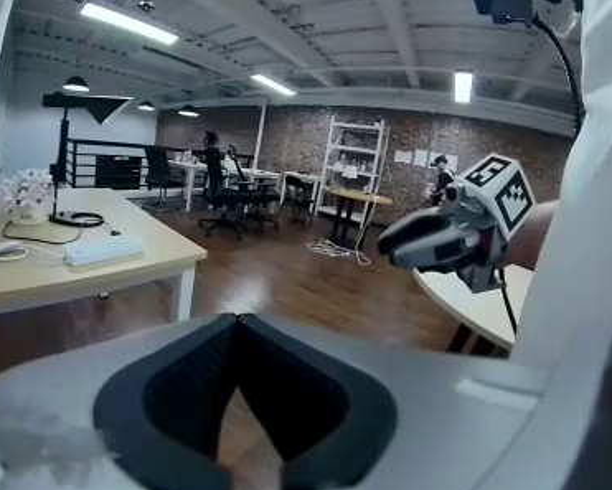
<question>Which is further off, the strip at (103,249) or the surface at (309,269)? Answer in a sentence.</question>
<answer>Of the strip at (103,249) and the surface at (309,269), the one farther from the camera is the surface at (309,269).</answer>
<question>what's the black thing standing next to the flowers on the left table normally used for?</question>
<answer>It's a desk lamp, used to light up the table.</answer>
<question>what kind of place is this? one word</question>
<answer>Office</answer>
<question>distance camera the surface at (96,319)
Answer in a sentence.</question>
<answer>The estimated depth of the surface at (96,319) from the camera is 115 cm.</answer>
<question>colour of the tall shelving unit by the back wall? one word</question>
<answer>White</answer>
